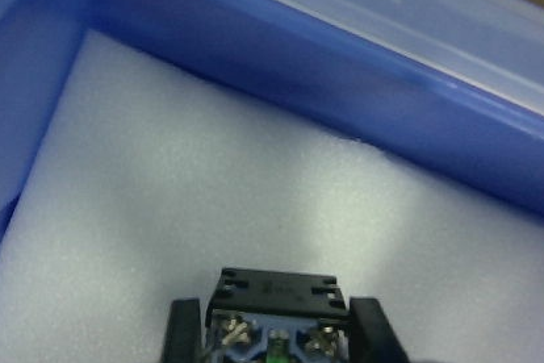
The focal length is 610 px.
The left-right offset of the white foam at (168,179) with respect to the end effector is 2.9 centimeters left.
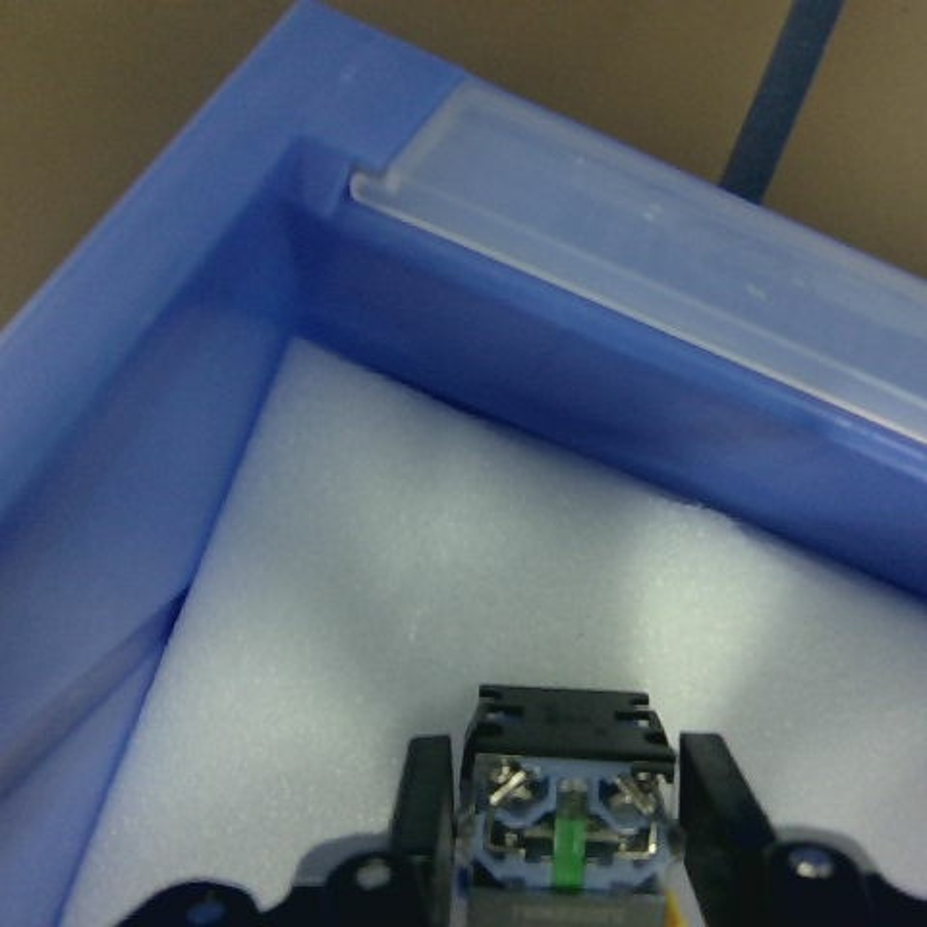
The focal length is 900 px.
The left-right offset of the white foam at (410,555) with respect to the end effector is 2.8 centimeters left.
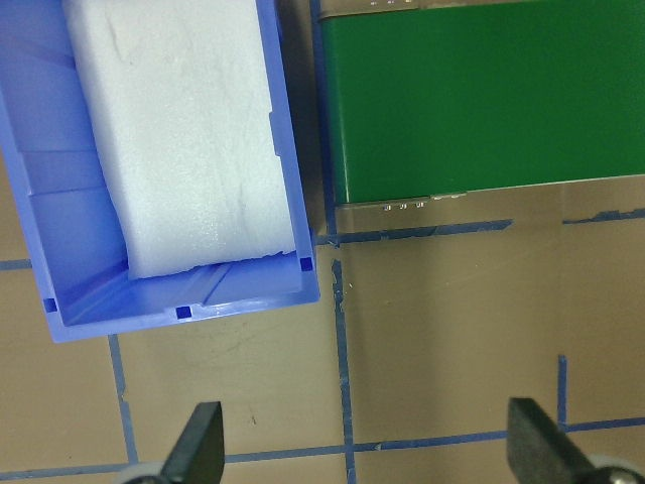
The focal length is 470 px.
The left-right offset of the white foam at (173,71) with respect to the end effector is 14.9 centimeters left.
